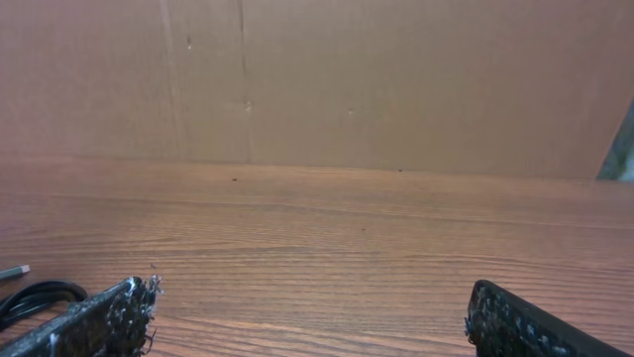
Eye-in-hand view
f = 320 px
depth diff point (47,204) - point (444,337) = 21 centimetres
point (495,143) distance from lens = 59 centimetres
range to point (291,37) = 55 centimetres
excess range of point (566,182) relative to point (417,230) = 13 centimetres
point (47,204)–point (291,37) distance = 48 centimetres
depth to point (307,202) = 51 centimetres
